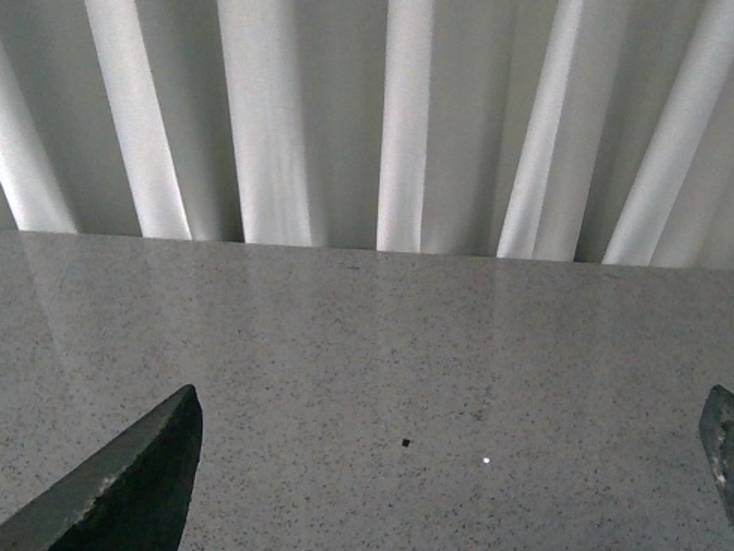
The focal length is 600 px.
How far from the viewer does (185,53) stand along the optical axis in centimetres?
59.6

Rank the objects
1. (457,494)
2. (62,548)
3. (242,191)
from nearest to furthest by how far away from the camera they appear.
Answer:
(62,548) < (457,494) < (242,191)

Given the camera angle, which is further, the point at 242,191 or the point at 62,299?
the point at 242,191

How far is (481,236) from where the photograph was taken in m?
0.697

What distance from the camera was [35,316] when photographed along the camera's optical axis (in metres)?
0.571

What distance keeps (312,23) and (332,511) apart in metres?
0.423

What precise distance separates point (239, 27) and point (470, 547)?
0.471 metres

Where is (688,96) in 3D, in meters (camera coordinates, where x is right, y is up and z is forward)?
(0.292, 0.162, 0.532)

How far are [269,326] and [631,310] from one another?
0.353 meters

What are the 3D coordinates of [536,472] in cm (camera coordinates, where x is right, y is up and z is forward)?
(11.9, -13.8, 41.3)

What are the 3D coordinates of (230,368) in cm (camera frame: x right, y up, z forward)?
(-11.4, -7.8, 50.6)

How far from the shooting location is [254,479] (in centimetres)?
40.8

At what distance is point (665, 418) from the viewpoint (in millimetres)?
457

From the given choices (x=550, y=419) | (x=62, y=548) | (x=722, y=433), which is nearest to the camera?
(x=62, y=548)

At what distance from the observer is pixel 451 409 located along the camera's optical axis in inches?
18.34

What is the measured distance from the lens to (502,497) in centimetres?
39.4

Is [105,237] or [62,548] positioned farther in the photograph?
[105,237]

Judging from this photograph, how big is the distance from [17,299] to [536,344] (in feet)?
1.643

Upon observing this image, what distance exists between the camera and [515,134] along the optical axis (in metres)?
0.614

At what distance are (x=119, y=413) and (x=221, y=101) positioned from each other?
0.343m

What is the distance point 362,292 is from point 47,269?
336 millimetres

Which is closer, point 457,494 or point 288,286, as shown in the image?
point 457,494

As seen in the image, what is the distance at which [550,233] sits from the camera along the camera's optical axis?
0.644 meters
